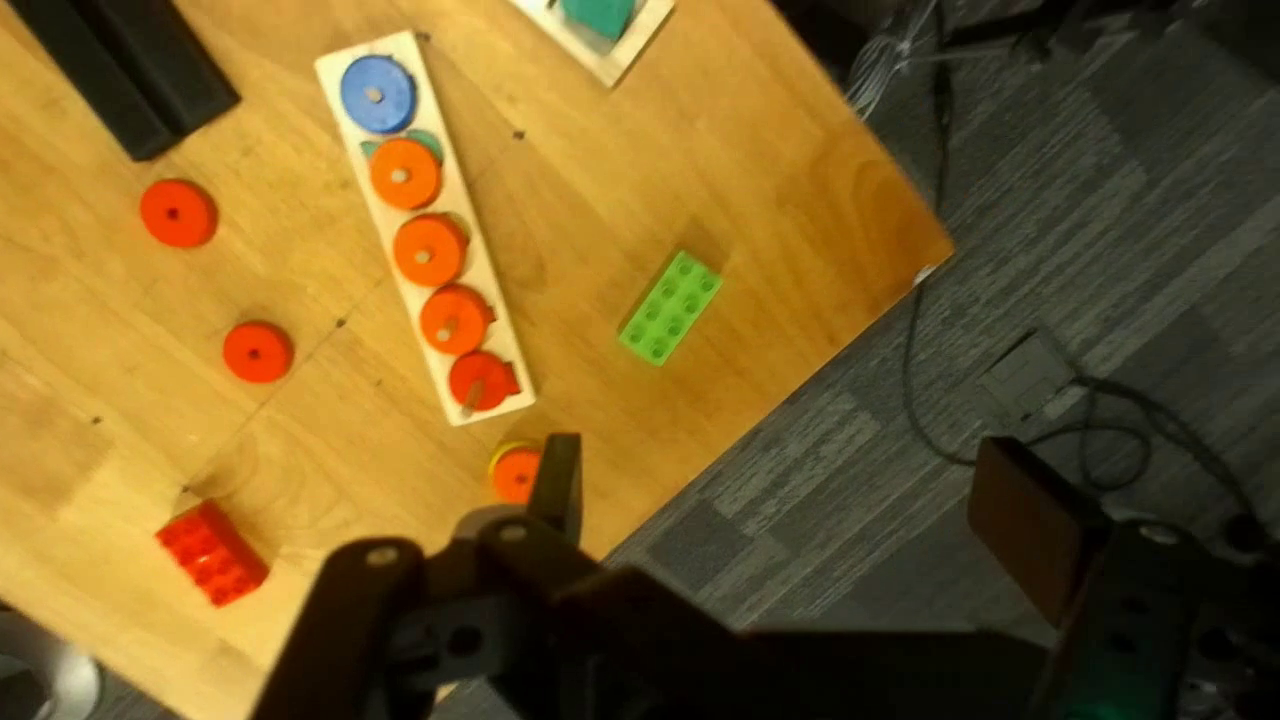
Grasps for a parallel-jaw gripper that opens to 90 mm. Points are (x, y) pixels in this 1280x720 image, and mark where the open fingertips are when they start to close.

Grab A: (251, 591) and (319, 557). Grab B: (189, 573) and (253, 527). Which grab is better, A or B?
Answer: B

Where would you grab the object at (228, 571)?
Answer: [[168, 569], [270, 525]]

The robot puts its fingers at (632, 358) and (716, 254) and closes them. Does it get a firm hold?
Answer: Yes

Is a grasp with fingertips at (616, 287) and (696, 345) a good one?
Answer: Yes

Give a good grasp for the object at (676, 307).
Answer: [[630, 278], [702, 327]]

